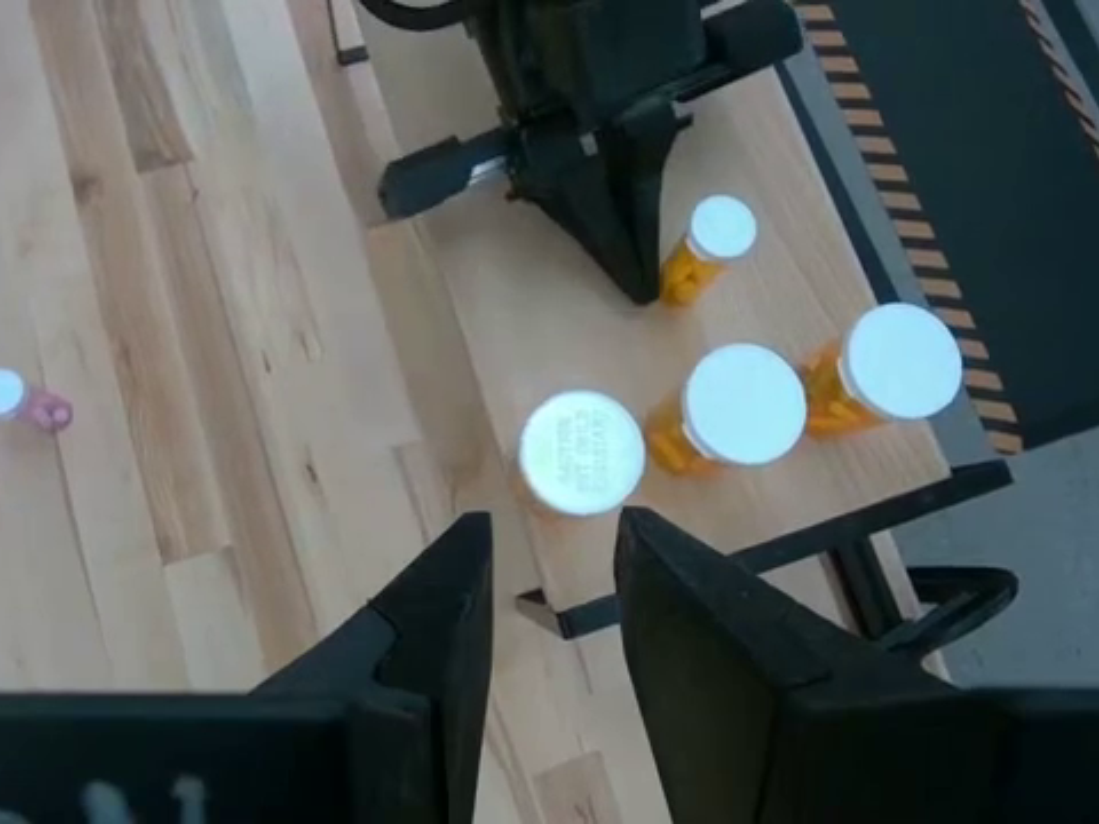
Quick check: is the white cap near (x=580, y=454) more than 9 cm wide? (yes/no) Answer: no
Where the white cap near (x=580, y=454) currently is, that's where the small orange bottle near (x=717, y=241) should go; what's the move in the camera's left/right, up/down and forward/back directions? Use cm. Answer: 6 to the left; 8 down; 3 back
